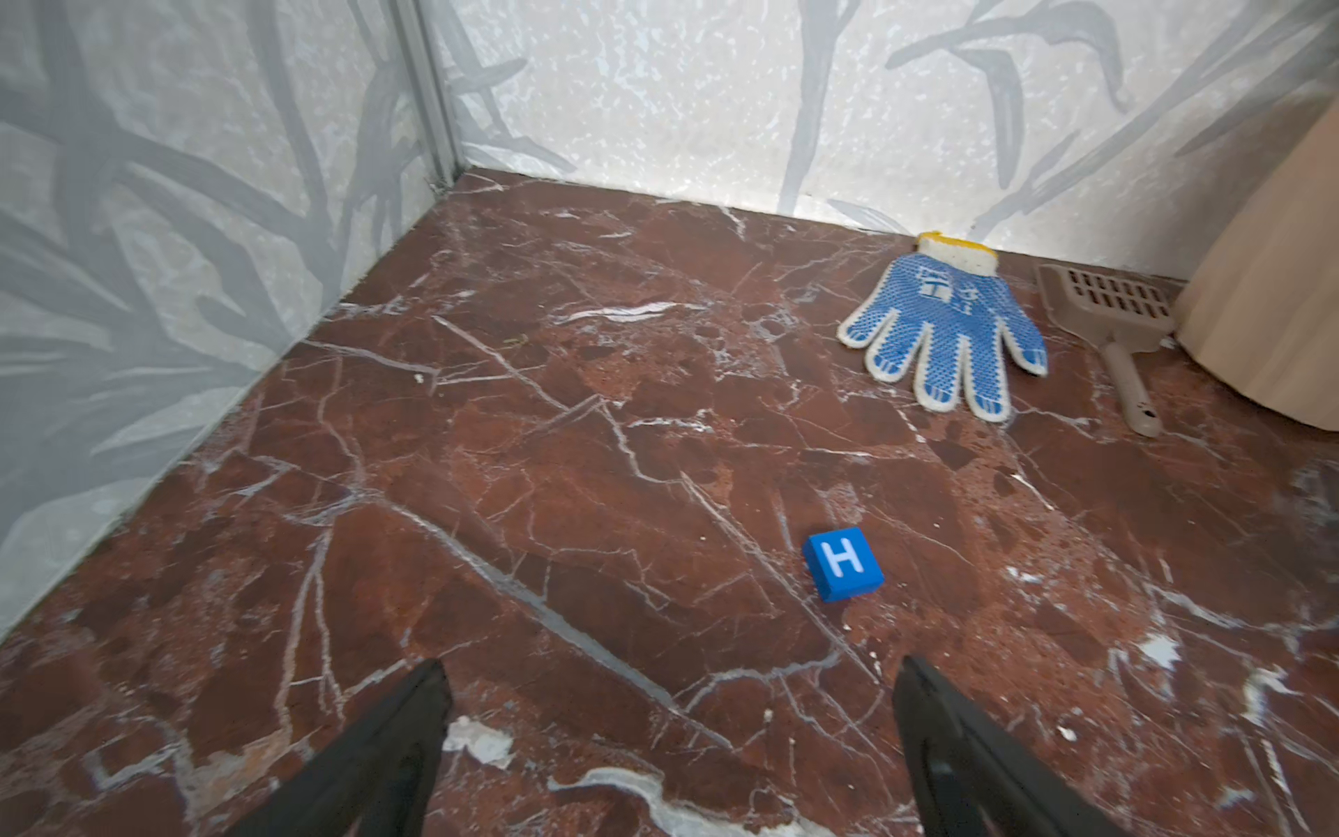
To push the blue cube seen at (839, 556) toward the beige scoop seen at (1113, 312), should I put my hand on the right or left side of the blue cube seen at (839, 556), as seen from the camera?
left
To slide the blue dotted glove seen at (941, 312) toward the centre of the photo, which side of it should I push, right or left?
right
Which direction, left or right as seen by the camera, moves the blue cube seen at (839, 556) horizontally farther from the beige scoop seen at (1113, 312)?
left
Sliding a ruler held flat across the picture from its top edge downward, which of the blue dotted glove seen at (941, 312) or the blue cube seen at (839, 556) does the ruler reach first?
the blue dotted glove
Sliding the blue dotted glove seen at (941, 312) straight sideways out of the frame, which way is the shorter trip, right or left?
right
